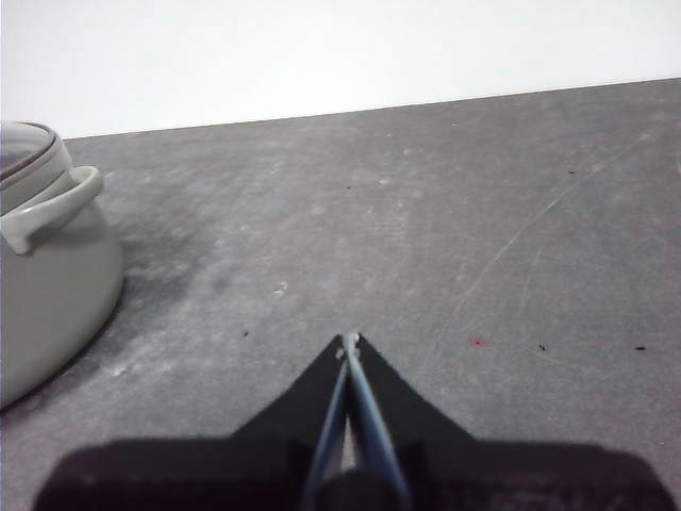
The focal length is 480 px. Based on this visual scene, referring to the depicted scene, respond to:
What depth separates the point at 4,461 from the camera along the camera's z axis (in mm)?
275

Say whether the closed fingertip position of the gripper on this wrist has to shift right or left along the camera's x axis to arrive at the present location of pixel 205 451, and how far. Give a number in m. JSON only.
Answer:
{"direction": "left", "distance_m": 0.016}

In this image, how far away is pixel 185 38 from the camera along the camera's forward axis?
2.482 feet

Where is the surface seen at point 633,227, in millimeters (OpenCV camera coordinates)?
(220, -21, 373)

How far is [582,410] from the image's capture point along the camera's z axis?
9.67 inches

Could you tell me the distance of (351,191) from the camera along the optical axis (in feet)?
1.68

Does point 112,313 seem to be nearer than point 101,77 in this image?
Yes

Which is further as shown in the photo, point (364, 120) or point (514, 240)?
point (364, 120)

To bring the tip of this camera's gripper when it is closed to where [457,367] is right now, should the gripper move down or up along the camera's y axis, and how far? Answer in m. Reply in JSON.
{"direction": "down", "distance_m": 0.041}

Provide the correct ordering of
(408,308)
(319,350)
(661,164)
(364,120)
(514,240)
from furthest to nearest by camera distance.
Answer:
(364,120) → (661,164) → (514,240) → (408,308) → (319,350)

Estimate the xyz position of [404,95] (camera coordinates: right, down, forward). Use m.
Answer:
(0.087, -0.246, 0.745)

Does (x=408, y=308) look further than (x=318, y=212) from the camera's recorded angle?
No

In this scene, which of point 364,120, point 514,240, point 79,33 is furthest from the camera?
point 79,33

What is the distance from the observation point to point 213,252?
17.50 inches

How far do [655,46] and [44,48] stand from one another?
0.94m

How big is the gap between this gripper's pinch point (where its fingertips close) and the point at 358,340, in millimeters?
19

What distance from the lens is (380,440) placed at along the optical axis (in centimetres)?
8.2

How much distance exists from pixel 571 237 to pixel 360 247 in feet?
0.55

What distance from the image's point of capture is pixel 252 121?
80.7cm

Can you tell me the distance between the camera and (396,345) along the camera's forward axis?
12.05 inches

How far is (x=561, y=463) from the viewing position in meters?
0.06

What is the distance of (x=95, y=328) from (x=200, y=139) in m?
0.48

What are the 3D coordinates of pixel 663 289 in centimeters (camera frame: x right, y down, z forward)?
(20.2, 2.3, 31.0)

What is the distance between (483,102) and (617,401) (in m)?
0.54

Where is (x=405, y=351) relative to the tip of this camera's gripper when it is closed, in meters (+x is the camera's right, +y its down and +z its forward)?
(0.036, 0.035, 0.166)

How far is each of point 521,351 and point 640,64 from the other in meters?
0.57

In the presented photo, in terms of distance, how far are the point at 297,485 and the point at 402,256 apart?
0.33m
